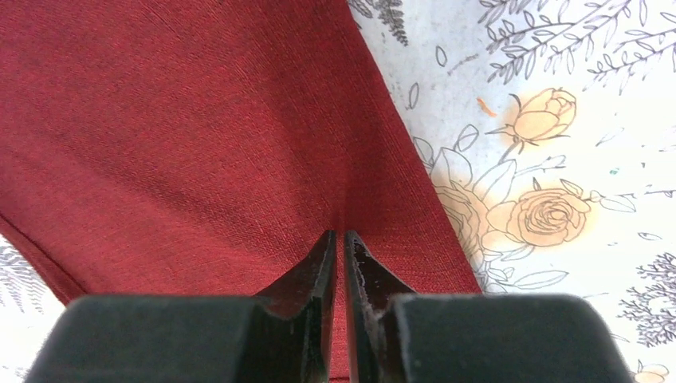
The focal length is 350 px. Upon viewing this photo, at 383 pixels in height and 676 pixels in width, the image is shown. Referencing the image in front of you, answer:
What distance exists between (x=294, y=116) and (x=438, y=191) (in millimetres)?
63

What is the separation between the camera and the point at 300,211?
0.148 meters

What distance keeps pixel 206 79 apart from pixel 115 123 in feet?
0.173

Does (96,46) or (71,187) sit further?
(71,187)

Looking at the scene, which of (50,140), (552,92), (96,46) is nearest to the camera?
(552,92)

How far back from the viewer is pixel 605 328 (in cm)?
3.2

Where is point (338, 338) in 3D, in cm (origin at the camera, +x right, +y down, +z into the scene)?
(-0.2, 7.5, 18.0)

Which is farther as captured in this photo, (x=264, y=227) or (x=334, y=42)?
(x=264, y=227)

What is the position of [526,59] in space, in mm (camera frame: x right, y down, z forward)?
(58, -42, 106)

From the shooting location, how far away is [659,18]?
9.4 cm

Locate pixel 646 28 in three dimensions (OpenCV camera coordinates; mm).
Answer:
(85, -47, 96)

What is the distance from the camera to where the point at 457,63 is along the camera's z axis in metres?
0.112

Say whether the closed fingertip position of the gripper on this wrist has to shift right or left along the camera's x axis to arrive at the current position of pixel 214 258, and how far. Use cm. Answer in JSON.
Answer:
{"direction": "left", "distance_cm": 6.4}

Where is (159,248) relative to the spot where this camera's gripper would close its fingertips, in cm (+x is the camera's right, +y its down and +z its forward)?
(-9.8, 1.0, 3.6)

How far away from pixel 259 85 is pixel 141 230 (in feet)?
0.365

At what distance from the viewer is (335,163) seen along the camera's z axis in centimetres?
13.4

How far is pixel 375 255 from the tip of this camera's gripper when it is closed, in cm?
1.8

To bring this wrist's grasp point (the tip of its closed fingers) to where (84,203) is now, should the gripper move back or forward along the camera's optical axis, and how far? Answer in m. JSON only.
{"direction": "forward", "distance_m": 0.033}

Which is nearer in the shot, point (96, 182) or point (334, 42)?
point (334, 42)

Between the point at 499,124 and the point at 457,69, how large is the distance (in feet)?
0.078

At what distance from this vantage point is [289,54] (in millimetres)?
118

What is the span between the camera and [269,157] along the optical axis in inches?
5.49

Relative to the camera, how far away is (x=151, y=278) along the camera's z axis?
200mm

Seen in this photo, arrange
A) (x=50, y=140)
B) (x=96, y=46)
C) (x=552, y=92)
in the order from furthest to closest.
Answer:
(x=50, y=140) > (x=96, y=46) > (x=552, y=92)

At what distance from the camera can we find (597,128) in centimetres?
11.1

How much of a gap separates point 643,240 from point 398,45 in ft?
0.373

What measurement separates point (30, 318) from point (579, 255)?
1.247 ft
